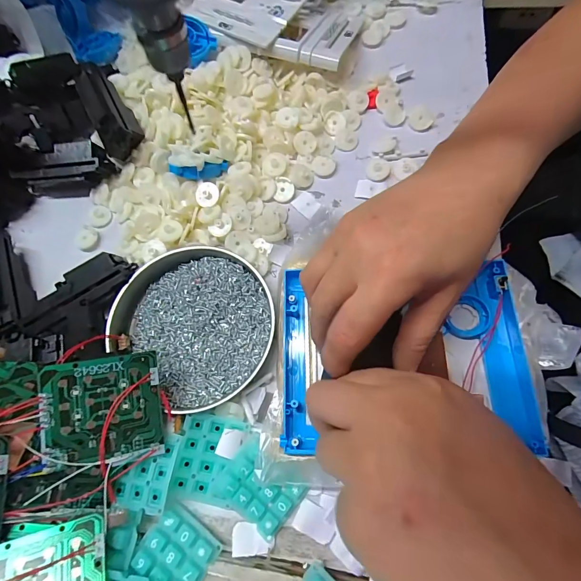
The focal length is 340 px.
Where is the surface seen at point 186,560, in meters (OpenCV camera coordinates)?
(-0.070, 0.181, 0.230)

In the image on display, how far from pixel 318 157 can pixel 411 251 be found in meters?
0.213

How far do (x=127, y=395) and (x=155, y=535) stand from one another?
9.7 cm

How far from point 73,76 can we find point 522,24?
21.72 inches

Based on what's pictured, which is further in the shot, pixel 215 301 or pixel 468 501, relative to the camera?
pixel 215 301

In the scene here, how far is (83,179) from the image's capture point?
339 millimetres

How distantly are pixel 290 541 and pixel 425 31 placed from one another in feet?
1.735

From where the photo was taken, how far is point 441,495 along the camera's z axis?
113mm

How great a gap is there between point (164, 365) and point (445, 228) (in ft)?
0.772

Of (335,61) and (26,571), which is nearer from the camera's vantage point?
(26,571)

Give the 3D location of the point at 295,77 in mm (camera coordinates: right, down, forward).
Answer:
(5, -225, 362)

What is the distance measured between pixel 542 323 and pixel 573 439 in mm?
120

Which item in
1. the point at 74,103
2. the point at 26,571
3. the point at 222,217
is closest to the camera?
the point at 26,571

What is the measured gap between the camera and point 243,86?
35.3 cm

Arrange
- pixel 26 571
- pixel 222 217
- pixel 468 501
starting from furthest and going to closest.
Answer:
1. pixel 222 217
2. pixel 26 571
3. pixel 468 501

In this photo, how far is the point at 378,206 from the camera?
18.9 cm

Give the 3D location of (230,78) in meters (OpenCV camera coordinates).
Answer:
(-0.061, -0.215, 0.348)

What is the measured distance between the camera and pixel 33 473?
0.705 feet

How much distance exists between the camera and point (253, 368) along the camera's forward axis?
279mm

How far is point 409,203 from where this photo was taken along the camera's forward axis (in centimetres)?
18.5

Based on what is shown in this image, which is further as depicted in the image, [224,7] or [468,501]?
[224,7]

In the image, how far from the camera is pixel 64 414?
8.92 inches

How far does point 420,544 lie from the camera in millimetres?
111
